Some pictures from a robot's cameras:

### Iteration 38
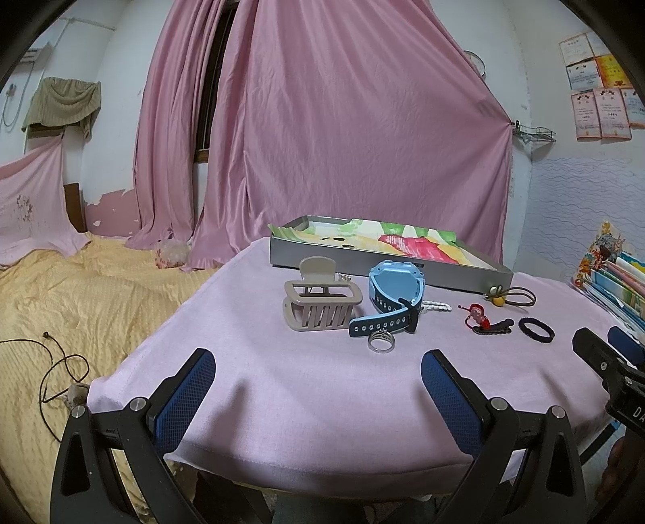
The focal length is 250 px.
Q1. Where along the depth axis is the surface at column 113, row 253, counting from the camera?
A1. 46.8in

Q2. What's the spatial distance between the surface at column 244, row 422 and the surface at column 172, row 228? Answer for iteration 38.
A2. 63.6in

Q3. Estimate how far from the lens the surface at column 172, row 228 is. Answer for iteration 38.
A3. 54.3in


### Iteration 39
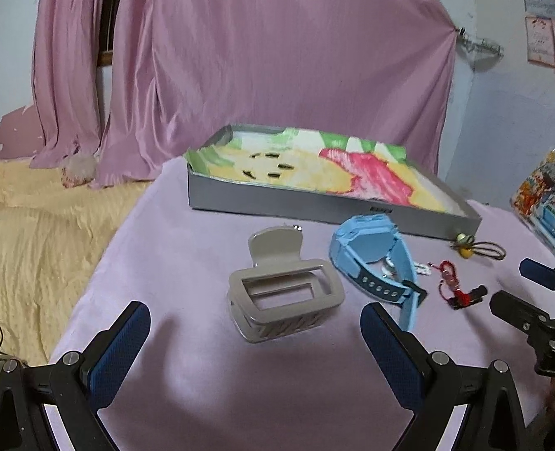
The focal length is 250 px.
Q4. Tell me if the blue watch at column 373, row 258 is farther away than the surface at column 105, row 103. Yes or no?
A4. no

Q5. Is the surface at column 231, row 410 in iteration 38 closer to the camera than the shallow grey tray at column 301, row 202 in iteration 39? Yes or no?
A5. yes

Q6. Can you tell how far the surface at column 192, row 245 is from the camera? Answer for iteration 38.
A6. 44.5in

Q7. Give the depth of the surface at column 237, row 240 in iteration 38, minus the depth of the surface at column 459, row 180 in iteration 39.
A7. -10.6in

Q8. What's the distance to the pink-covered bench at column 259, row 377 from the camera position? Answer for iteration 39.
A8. 4.4in

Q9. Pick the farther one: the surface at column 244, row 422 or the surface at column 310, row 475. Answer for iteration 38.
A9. the surface at column 244, row 422

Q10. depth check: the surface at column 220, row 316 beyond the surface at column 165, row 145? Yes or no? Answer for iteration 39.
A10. no

